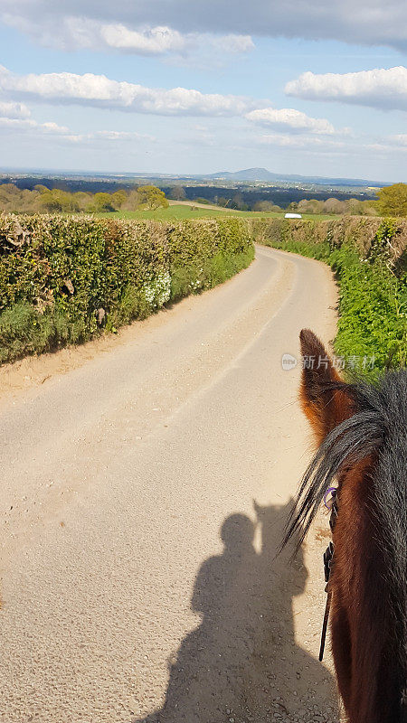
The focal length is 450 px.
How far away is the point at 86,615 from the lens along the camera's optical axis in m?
3.55

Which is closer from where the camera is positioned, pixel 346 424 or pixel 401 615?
pixel 401 615

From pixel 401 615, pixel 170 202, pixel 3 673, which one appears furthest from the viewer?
pixel 170 202

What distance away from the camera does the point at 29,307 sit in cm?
818

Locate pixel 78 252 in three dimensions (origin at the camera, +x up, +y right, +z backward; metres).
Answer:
(2.24, -2.57, -9.23)

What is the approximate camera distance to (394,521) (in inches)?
44.3

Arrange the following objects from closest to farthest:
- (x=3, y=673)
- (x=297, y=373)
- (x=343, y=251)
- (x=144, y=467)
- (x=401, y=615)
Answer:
(x=401, y=615), (x=3, y=673), (x=144, y=467), (x=297, y=373), (x=343, y=251)

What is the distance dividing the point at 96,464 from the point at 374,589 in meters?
5.04

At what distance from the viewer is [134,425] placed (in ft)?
22.4

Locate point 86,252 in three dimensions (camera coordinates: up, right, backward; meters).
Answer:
(2.30, -2.47, -9.48)

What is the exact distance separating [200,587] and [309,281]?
64.0 ft

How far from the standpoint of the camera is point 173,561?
13.6 ft

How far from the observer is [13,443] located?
6.15 metres

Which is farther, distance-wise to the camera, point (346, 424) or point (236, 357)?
point (236, 357)

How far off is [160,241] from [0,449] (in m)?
8.85

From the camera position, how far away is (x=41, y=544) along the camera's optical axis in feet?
14.2

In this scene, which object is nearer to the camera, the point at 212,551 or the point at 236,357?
the point at 212,551

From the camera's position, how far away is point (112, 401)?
299 inches

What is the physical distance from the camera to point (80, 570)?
4.01m

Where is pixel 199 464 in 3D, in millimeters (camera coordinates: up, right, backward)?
(-1340, -53, -5871)

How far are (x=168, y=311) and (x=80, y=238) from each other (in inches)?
200

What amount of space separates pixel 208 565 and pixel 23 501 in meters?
2.21

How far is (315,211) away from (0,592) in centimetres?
7611
